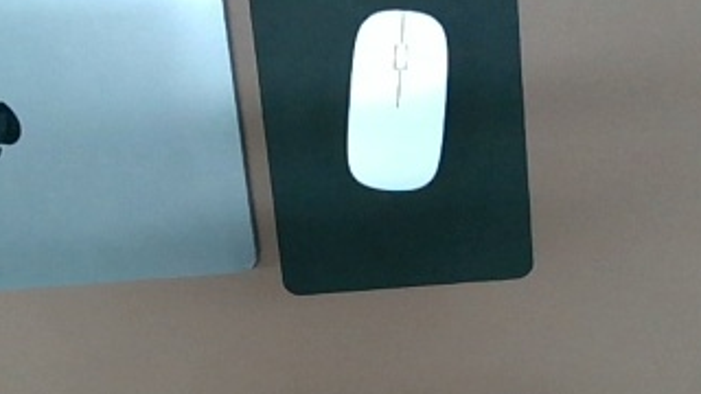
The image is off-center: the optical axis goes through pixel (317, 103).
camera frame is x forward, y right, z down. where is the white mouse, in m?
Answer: [0.519, 0.051, -0.036]
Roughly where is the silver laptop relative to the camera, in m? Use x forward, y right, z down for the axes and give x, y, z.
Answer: [0.544, -0.194, 0.014]
